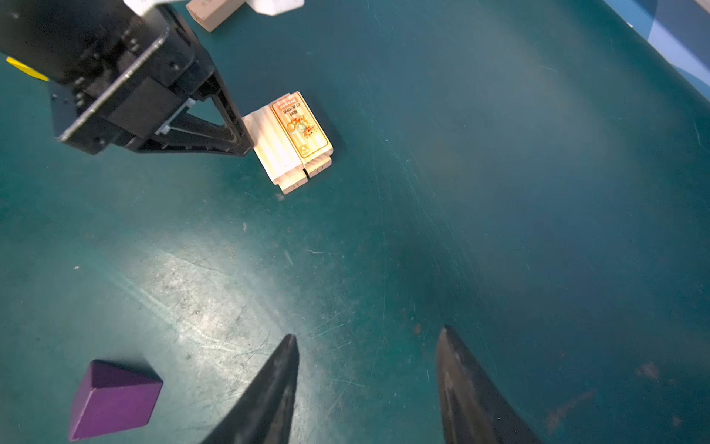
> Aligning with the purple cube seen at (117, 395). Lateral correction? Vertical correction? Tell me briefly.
0.166 m to the left and 0.103 m down, roughly.
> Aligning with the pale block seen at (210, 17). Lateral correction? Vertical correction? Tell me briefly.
0.145 m to the left and 0.132 m up, roughly.
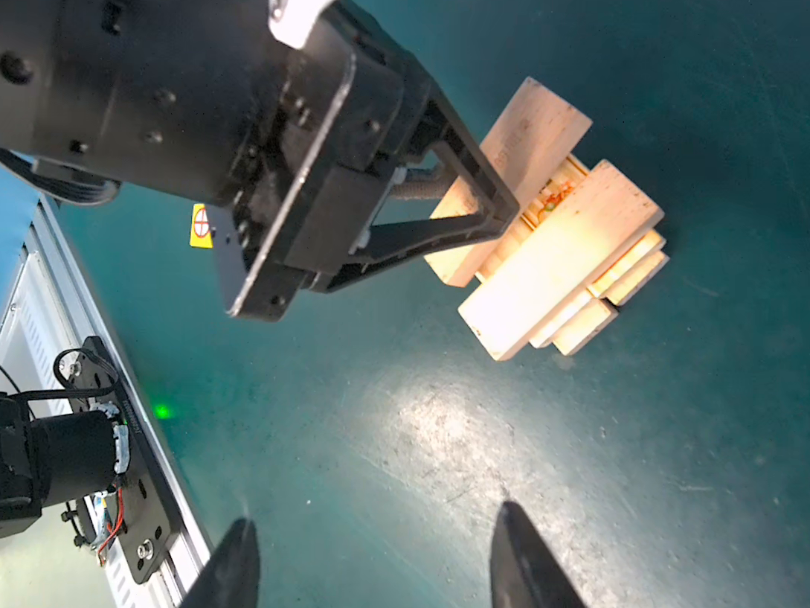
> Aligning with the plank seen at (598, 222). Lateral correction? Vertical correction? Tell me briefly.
0.086 m to the right and 0.020 m up, roughly.
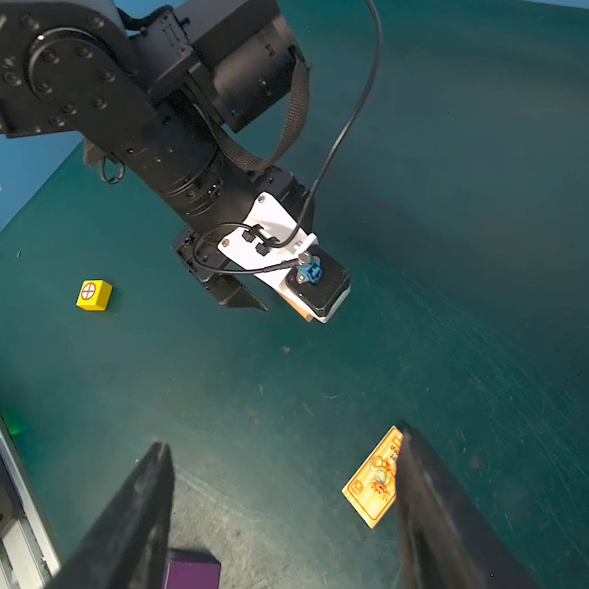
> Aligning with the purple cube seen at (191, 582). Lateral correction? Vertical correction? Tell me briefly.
0.055 m to the left and 0.264 m down, roughly.
